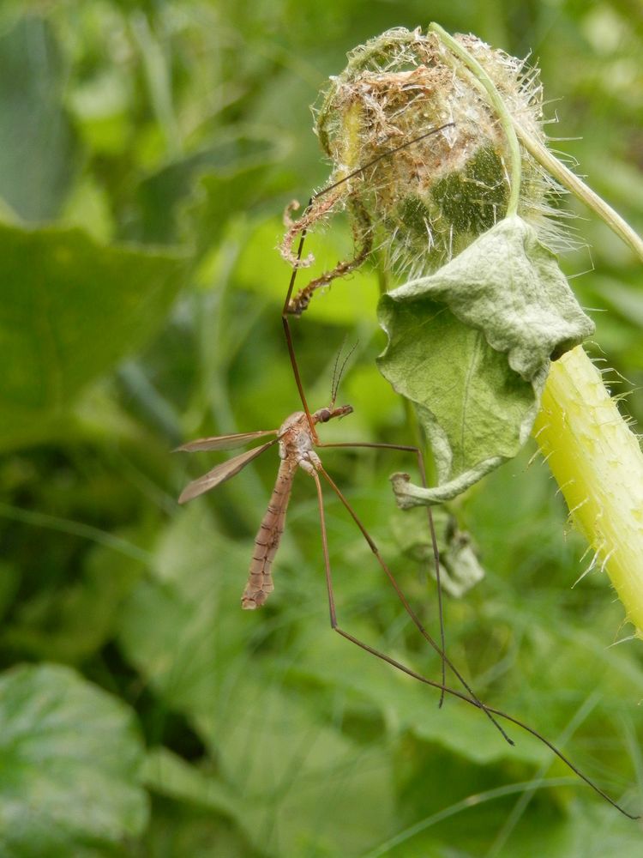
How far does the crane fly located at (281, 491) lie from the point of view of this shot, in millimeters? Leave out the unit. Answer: 162
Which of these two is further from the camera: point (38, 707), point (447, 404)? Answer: point (38, 707)
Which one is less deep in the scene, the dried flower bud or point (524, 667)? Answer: dried flower bud
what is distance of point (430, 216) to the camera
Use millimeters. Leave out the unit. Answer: 121
